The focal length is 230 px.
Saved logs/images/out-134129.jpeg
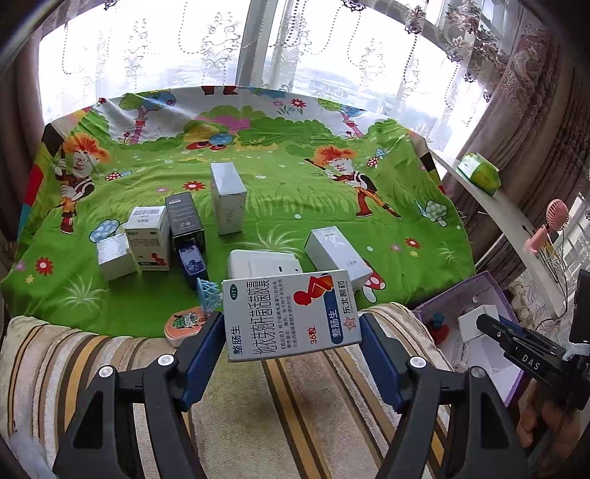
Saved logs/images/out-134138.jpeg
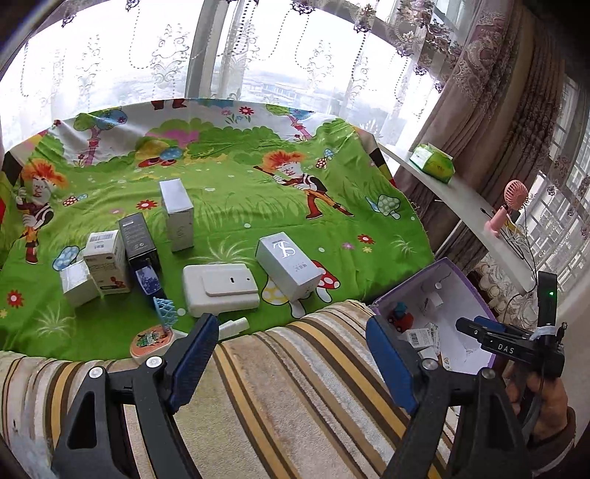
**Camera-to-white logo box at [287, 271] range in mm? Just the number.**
266

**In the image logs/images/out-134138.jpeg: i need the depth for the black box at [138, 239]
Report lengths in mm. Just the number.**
234

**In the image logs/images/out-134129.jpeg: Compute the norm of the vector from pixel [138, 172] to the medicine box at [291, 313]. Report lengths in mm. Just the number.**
444

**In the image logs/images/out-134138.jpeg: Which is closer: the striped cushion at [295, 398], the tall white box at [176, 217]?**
striped cushion

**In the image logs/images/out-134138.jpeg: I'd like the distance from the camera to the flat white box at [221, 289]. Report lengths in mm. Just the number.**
240

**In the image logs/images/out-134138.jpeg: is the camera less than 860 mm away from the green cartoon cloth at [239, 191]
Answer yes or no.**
Yes.

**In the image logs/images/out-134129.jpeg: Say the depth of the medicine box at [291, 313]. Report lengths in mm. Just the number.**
102

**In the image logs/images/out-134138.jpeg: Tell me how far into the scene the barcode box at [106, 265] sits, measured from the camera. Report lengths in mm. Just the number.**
182

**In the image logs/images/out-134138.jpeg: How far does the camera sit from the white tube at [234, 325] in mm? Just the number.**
225

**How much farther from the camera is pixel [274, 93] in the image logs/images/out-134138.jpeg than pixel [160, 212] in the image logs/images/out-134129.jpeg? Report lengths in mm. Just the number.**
387

